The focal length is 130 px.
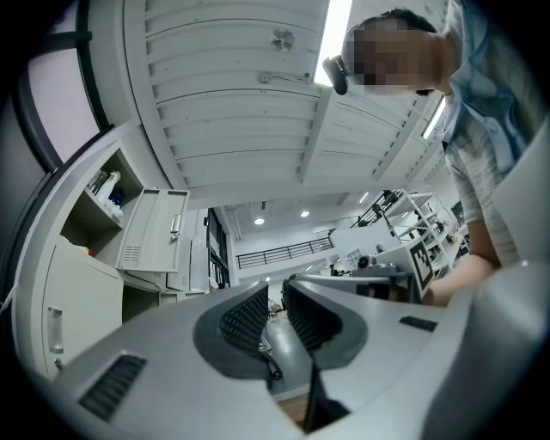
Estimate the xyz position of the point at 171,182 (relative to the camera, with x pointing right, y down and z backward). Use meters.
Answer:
(-1.292, -0.473, -1.318)

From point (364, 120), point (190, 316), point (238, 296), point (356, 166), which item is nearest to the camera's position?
point (190, 316)

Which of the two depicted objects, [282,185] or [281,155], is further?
[282,185]

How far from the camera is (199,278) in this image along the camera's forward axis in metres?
1.05

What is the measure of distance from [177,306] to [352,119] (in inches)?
89.41

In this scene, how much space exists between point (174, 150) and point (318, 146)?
1.80m

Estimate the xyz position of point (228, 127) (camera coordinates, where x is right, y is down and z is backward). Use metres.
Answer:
(-0.533, -1.042, -1.218)

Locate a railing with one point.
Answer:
(275, 253)

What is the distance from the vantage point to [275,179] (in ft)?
6.59

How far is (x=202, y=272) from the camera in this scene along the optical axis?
1150 millimetres

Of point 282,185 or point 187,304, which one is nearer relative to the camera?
point 187,304

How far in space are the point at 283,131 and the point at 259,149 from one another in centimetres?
37.9

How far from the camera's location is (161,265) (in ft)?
1.20

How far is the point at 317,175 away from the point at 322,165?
212mm

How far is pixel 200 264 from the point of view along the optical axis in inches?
45.37

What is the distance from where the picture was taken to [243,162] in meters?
1.64

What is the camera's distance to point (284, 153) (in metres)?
1.67

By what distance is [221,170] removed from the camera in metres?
1.64
